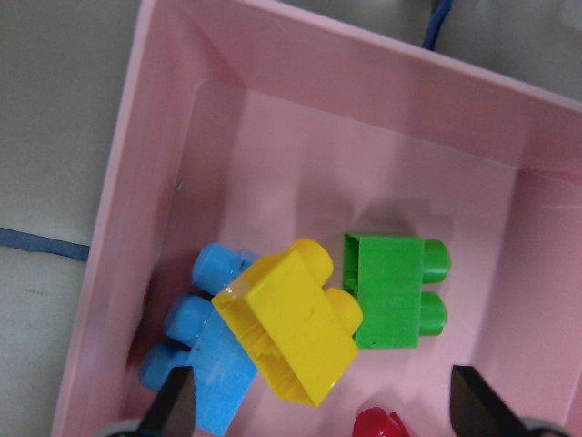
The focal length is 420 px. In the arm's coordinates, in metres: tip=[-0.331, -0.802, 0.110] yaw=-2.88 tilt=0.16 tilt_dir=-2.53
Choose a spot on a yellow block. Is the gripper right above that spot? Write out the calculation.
Yellow block: at (294, 328)
Going straight down, the gripper lands at: (315, 350)
Offset right in the picture ≈ -0.010 m
Offset up in the picture ≈ 0.011 m
Picture right, in the arm's axes = (cos(yaw), sin(yaw)) = (cos(-2.88), sin(-2.88)) = (-0.966, -0.259)
Picture up, in the arm's axes = (-sin(yaw), cos(yaw)) = (0.259, -0.966)
Move = offset right · picture right + offset up · picture up = -0.010 · (-0.966, -0.259) + 0.011 · (0.259, -0.966) = (0.013, -0.008) m
Target = tip + move = (-0.331, -0.802) + (0.013, -0.008) = (-0.318, -0.810) m
Length of the move = √(0.013² + (-0.008)²) = 0.015 m
Lined up (within 0.02 m)? 0.015 < 0.02, so yes
